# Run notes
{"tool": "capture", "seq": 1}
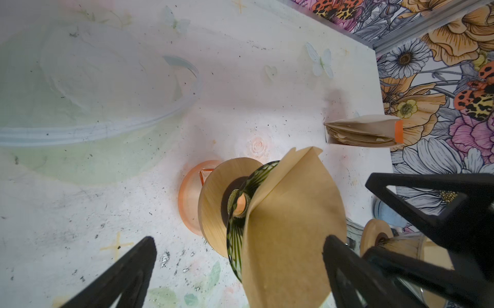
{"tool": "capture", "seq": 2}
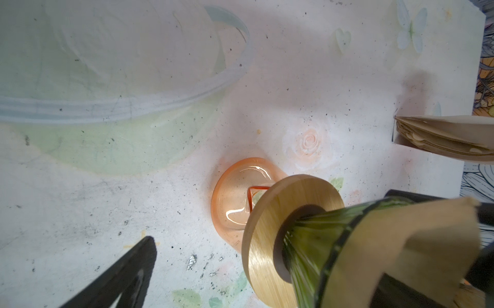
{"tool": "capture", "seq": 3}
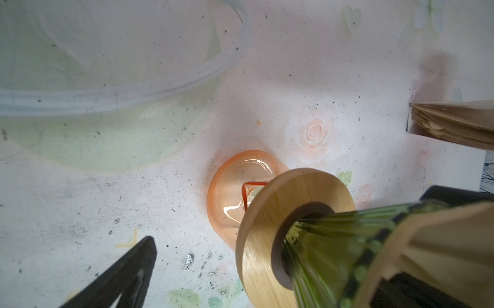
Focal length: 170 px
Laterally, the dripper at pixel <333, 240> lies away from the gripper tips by four centimetres right.
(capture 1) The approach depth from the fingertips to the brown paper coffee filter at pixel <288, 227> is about four centimetres.
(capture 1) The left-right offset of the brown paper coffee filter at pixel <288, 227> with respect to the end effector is four centimetres right.
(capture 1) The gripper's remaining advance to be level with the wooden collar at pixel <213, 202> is seven centimetres.
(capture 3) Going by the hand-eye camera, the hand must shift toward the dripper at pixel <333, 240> up.
